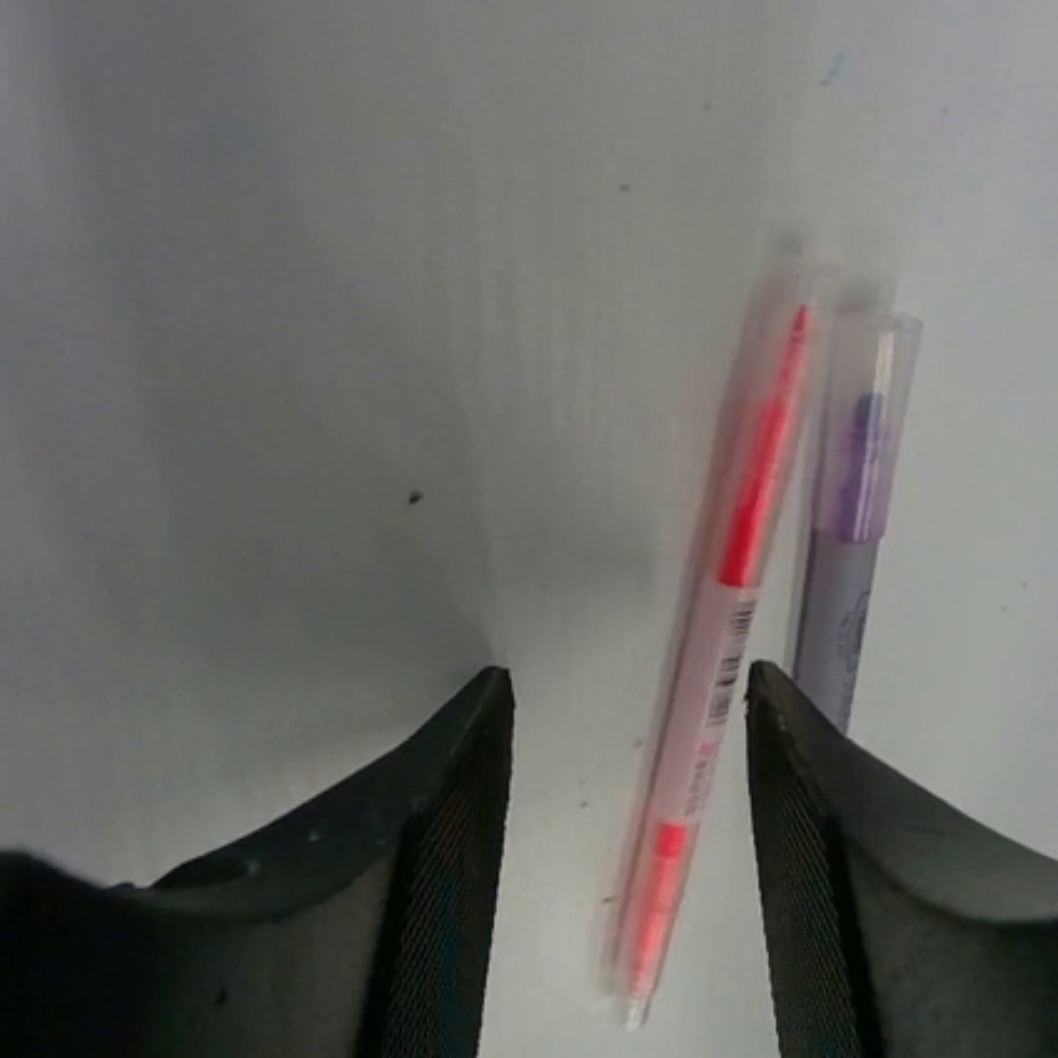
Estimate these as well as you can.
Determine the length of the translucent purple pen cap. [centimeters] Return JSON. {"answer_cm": 4.1}
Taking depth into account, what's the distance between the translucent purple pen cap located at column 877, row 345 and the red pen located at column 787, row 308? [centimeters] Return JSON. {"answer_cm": 2.2}
